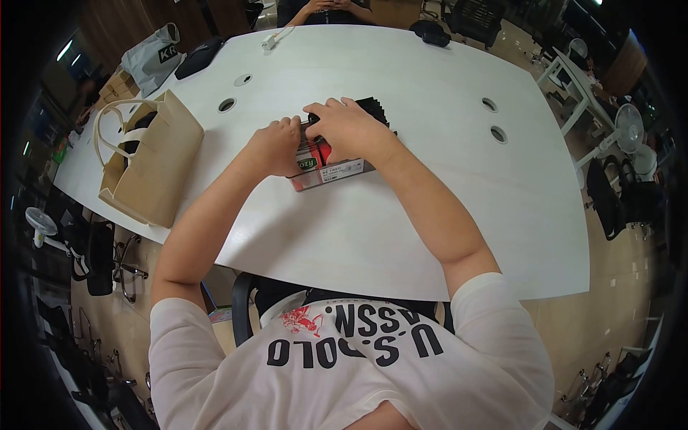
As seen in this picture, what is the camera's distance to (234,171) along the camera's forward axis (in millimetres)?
265

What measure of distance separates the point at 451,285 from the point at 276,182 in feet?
1.266

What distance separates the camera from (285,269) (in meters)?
0.382

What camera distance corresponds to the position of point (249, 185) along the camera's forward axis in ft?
0.913

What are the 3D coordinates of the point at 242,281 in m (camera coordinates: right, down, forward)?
(-0.275, 0.176, 0.503)

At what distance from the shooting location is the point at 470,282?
267 mm

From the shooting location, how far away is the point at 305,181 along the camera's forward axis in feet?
1.358

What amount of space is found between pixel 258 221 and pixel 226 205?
152 mm

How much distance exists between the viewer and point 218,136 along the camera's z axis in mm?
509

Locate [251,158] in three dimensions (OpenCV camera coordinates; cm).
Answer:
(-13.2, -7.5, 27.2)

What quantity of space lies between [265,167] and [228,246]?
0.207 meters

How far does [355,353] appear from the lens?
236mm

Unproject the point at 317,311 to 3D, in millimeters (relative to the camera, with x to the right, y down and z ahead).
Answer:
(-56, 176, 369)

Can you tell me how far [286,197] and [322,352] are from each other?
0.978 feet

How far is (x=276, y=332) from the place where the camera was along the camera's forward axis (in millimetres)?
303

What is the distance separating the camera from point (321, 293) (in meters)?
0.453

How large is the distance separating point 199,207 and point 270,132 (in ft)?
0.518

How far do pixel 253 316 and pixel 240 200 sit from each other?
1.300ft
